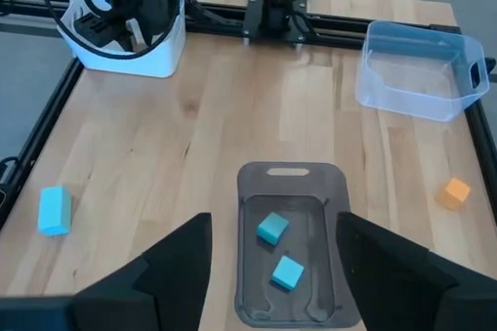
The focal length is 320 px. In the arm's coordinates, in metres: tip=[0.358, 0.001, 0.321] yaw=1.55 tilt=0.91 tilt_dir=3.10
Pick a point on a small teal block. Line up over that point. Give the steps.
Small teal block: at (53, 215)
Going straight down, the gripper lands at: (253, 326)
Error right in the picture ~ -0.275 m
Error up in the picture ~ 0.134 m
Picture right, in the arm's axes = (cos(yaw), sin(yaw)) = (cos(1.55), sin(1.55)) = (0.021, 1.000)
Picture up, in the arm's axes = (-sin(yaw), cos(yaw)) = (-1.000, 0.021)
Move = error right * picture right + error up * picture up = -0.275 * (0.021, 1.000) + 0.134 * (-1.000, 0.021) = (-0.140, -0.272) m
New position = tip + move = (0.358, 0.001) + (-0.140, -0.272) = (0.218, -0.271) m
Distance to move = sqrt((-0.140)**2 + (-0.272)**2) = 0.306 m
Already lined up (within 0.02 m)? 0.306 >= 0.02, so no
